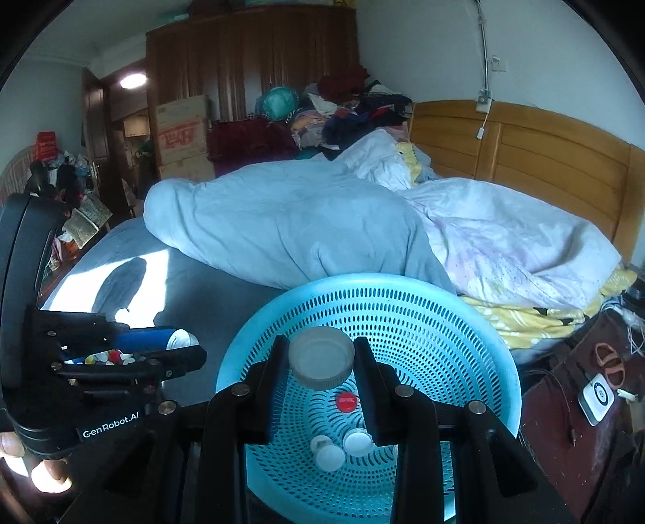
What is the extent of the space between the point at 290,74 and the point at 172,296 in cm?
208.6

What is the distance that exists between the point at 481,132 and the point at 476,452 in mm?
1241

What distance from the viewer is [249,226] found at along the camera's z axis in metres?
0.736

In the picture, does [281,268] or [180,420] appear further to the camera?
[281,268]

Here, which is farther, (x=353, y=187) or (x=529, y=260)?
(x=353, y=187)

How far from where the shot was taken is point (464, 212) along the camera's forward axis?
1.932 feet

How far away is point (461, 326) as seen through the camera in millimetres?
311

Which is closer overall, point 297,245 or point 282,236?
point 297,245

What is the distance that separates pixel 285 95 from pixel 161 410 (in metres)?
1.977

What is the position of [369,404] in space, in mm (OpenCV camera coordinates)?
(18, 44, 77)

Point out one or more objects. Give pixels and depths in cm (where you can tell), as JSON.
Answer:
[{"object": "cluttered bedside table", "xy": [585, 387]}, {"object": "white screw cap", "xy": [321, 359], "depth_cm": 10.9}, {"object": "teal perforated basket", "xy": [403, 310], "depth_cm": 38.4}, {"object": "red cap", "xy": [347, 401], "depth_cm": 31.6}]

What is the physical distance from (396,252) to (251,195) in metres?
0.748

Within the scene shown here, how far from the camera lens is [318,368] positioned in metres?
0.106

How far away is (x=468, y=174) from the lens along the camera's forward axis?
3.065 ft

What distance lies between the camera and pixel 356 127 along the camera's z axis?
1298mm

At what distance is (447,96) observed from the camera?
0.928 metres

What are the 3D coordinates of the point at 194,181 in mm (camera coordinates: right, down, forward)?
(-857, -684, 1487)

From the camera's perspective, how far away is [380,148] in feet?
3.792
